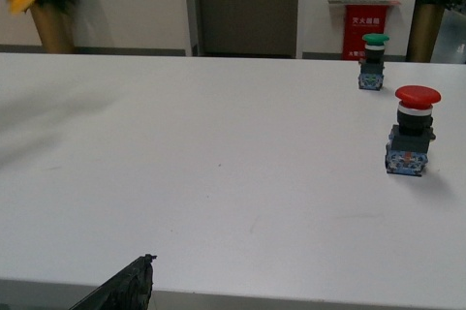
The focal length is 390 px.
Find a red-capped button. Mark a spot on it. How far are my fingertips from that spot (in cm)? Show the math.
Where the fingertips would meet: at (305, 269), depth ≈ 10.0 cm
Red-capped button: at (414, 96), depth ≈ 32.5 cm
Forward = object depth - fingertip depth = 32.5 - 10.0 = 22.5 cm
Right of the fingertips ≈ 10.9 cm
Down from the fingertips ≈ -9.6 cm
Total distance = √(forward² + right² + down²) = √(22.5² + 10.9² + (-9.6)²) = 26.8 cm
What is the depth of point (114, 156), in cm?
40.0
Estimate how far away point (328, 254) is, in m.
0.273
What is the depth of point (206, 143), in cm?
42.5
